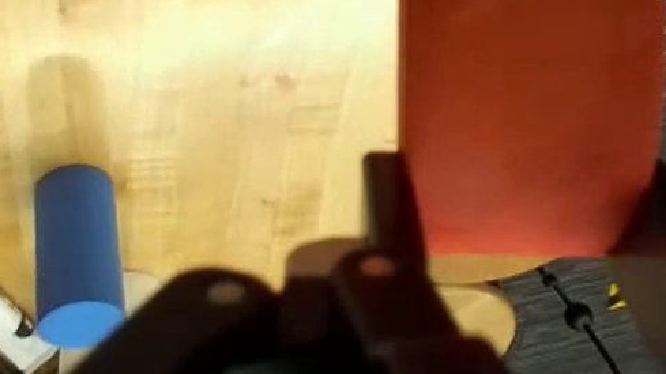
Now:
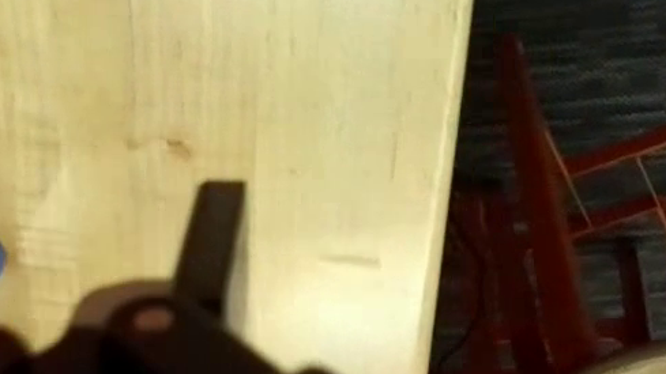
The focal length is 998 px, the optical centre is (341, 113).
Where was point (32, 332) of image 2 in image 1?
[127, 239]
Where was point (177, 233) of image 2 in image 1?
[271, 143]
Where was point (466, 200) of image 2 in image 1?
out of view
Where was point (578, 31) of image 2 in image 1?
out of view
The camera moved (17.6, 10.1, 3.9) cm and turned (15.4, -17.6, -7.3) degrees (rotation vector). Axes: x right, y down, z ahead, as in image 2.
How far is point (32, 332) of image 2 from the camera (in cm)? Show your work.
Same point in image 1: (127, 239)
Lens distortion: small
Without the rotation = (127, 239) rotated by (-15.4, 17.6, 7.3) degrees = (401, 513)
Parallax in x = 401 - 32 = 369 px
Pixels from centre = 401 - 341 = 60 px
Depth = (focal length × move right - pixels from centre × move ahead) / parallax = (998 × 17.6 - 60 × 3.9) / 369 = (17564.8 - 234) / 369 = 17330.8 / 369 = 47.0 cm
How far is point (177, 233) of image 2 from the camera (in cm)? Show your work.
Same point in image 1: (271, 143)
Lens distortion: small
Without the rotation = (271, 143) rotated by (-15.4, 17.6, 7.3) degrees = (565, 437)
Parallax in x = 565 - 177 = 388 px
Pixels from centre = 565 - 341 = 224 px
Depth = (focal length × move right - pixels from centre × move ahead) / parallax = (998 × 17.6 - 224 × 3.9) / 388 = (17564.8 - 873.6) / 388 = 16691.2 / 388 = 43.0 cm
